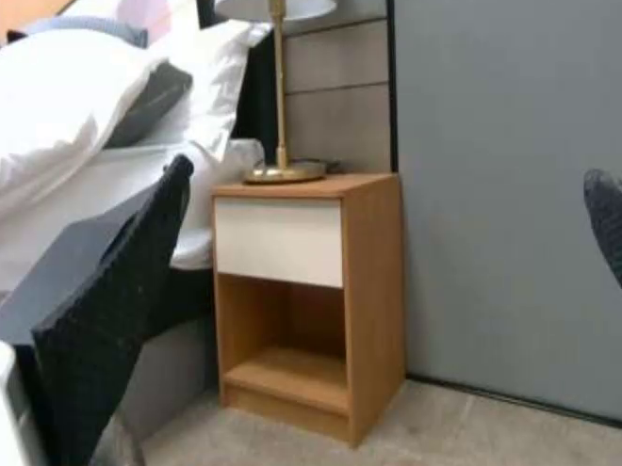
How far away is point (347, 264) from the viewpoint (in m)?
0.963

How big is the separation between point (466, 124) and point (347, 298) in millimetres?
441

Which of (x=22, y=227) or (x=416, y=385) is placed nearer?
(x=22, y=227)

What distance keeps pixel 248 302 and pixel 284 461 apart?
14.49 inches

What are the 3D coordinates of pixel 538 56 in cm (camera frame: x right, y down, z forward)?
(51.0, -29.5, 97.1)

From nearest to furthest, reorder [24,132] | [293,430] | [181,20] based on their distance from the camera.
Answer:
[24,132] → [293,430] → [181,20]

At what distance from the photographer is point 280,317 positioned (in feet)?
4.541

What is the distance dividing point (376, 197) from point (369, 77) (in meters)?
0.280

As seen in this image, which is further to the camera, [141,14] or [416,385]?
[141,14]

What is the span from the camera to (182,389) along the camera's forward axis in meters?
1.221

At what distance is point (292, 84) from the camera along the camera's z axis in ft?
4.406

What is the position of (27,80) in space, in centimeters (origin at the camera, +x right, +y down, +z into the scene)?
(-58.3, -23.8, 99.0)

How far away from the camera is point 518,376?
109.7 centimetres

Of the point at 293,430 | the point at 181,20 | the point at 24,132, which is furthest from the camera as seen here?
the point at 181,20

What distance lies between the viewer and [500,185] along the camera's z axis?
105.8 centimetres

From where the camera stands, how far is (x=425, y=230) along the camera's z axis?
46.58 inches

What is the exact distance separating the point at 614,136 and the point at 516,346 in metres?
0.428

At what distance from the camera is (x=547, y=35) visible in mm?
955

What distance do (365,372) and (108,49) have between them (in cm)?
81.0

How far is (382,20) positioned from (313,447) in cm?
79.5

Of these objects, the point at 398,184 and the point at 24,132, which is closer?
the point at 24,132

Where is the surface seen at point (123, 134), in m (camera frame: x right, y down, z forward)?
(-0.448, -0.180, 1.144)

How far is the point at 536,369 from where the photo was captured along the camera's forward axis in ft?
3.510
